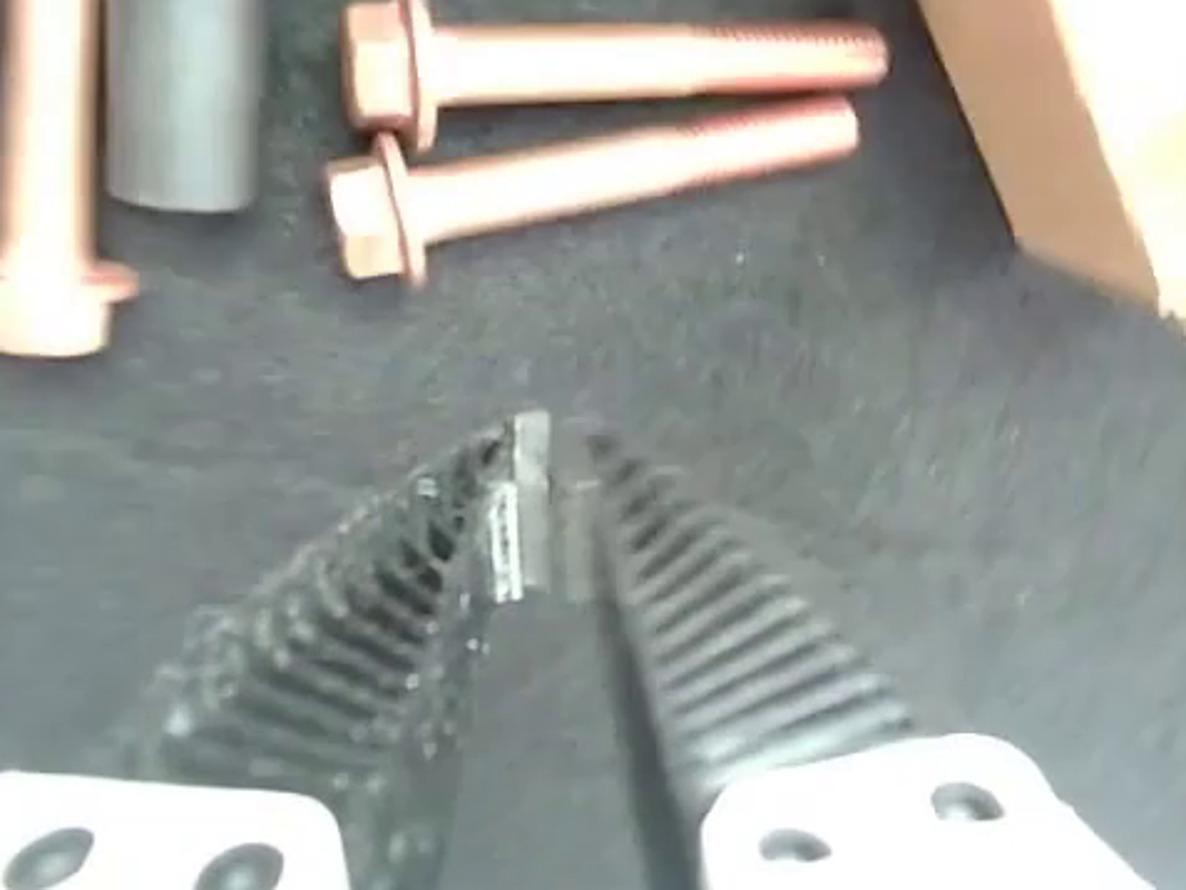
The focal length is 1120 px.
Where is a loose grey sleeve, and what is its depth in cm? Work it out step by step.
Position in the image: (187, 50)
Edges: (103, 49), (264, 49)
Size in the image = 264 - 103 = 161 px
True size ≈ 1.7 cm
Depth = focal length × true size / size in the image = 1120 × 1.7 / 161 = 11.8 cm
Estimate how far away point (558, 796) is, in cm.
17.3
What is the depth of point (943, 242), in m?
0.159
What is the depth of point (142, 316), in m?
0.142
